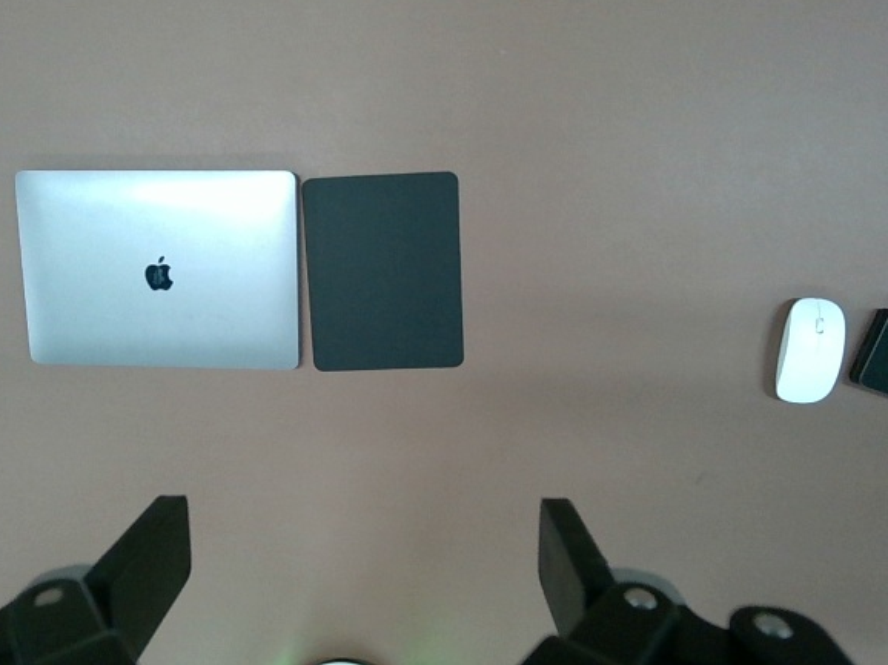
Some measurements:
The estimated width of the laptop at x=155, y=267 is 20.9 cm.
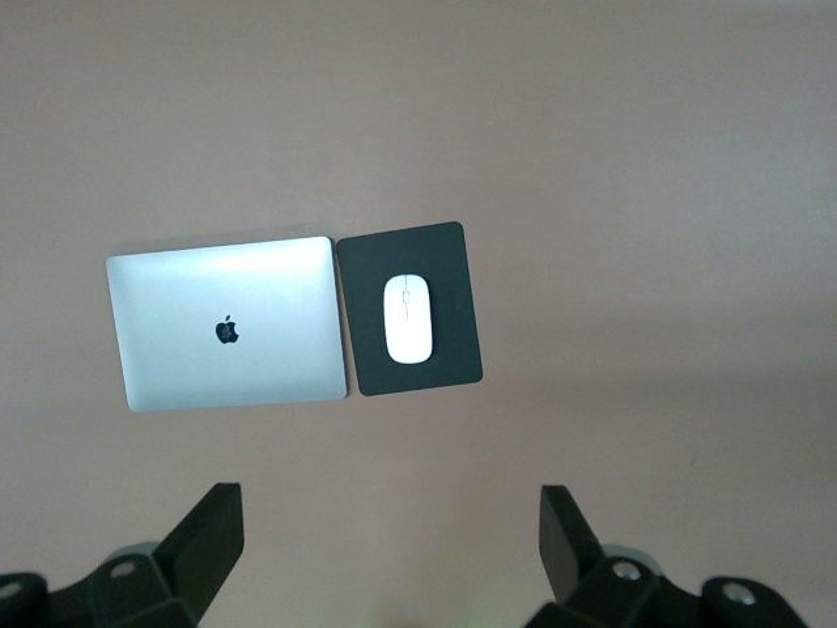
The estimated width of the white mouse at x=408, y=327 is 5.7 cm.
